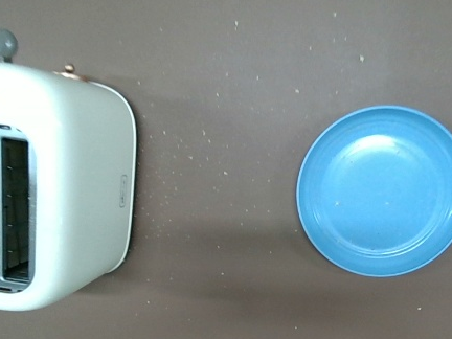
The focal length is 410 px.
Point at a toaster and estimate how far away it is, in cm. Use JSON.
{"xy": [54, 136], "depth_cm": 34.1}
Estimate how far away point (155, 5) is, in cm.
46.4
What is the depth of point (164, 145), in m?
0.49
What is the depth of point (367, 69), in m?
0.47
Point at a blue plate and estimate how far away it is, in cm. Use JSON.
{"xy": [384, 181], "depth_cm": 48.1}
